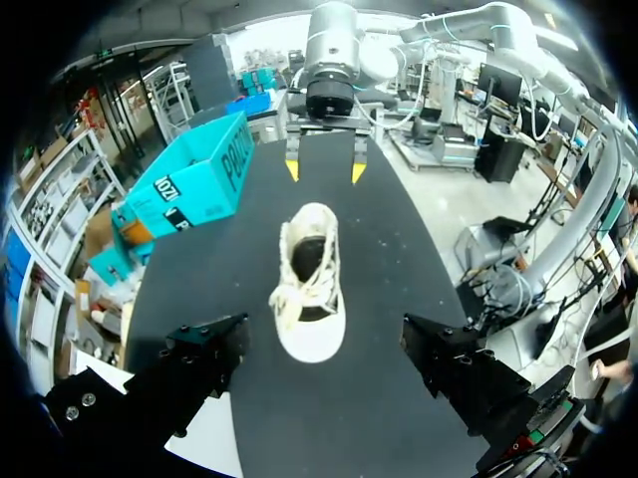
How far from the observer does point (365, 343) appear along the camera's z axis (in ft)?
0.899

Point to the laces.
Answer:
(290,299)

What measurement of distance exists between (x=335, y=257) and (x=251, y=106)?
1.439 metres

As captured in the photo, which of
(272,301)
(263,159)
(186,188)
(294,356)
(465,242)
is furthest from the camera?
(465,242)

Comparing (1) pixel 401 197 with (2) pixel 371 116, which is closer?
(1) pixel 401 197

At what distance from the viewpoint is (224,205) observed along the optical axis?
435 mm

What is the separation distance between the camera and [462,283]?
94.0cm

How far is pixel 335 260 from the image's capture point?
0.904ft

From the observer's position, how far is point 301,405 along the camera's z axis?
0.734 ft

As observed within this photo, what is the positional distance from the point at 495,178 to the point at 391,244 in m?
2.192

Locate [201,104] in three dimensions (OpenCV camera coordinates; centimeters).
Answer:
(-105.2, -118.9, 120.7)

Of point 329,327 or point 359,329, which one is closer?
point 329,327

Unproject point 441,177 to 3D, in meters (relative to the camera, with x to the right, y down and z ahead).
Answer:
(1.052, -0.648, 1.695)

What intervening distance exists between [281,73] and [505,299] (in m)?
6.621

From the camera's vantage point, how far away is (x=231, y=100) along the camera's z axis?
4.136ft

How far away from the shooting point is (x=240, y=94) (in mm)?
1354

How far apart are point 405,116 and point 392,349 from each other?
11.092 feet

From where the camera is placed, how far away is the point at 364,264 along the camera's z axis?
1.162 feet
